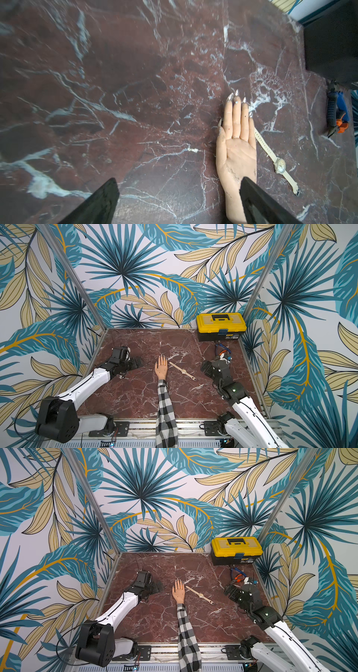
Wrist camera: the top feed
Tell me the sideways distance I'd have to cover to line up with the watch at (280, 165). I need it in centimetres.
24.1 to the right
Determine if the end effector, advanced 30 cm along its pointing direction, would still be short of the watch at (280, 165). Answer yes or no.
no
